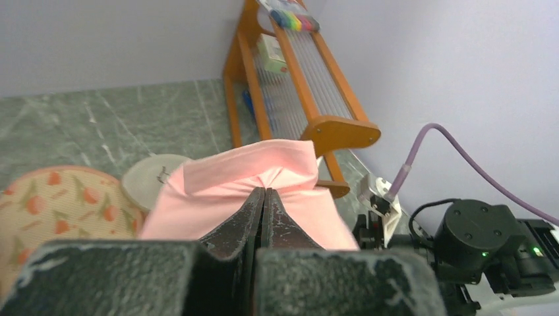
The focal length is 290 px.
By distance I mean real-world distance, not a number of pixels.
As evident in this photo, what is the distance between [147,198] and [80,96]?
0.321 metres

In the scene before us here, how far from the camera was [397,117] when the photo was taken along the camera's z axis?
781mm

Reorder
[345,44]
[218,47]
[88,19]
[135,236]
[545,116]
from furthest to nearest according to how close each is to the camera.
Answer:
[345,44] → [218,47] → [545,116] → [88,19] → [135,236]

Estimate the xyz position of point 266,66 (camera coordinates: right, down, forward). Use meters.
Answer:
(-0.028, -0.216, 0.660)

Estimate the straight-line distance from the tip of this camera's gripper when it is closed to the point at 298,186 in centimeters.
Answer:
2.1

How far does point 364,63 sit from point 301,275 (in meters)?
0.865

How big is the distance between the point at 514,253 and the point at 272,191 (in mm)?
341

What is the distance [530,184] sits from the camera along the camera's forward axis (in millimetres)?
604

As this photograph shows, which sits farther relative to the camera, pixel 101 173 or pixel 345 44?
pixel 345 44

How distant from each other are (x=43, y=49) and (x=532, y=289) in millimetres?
814

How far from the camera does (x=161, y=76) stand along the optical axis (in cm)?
70.8

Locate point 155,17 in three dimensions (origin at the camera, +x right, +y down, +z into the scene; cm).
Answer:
(-25.7, -29.8, 59.0)

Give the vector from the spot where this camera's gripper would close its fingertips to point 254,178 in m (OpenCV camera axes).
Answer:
(-0.007, -0.007, 0.008)

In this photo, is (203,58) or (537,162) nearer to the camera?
(537,162)

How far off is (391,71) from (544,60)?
0.305m

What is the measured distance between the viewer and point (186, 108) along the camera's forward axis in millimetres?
703

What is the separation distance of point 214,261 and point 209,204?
0.114 metres

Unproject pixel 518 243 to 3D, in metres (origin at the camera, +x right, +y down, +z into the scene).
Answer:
(0.243, 0.085, 0.285)

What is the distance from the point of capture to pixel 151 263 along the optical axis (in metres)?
0.032

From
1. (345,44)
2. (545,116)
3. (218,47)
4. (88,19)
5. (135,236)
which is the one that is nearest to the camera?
(135,236)

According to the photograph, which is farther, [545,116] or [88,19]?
[545,116]

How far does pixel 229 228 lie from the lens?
0.090m

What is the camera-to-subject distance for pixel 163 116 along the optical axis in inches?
25.88

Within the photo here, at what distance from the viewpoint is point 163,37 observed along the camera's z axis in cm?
63.5

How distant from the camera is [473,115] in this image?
64.8 cm

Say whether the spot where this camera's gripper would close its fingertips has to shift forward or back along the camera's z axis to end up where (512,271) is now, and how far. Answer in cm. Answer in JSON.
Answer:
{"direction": "forward", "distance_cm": 16.1}

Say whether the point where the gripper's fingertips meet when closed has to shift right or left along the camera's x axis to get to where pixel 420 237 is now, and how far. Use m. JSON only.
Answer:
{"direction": "right", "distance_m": 0.187}
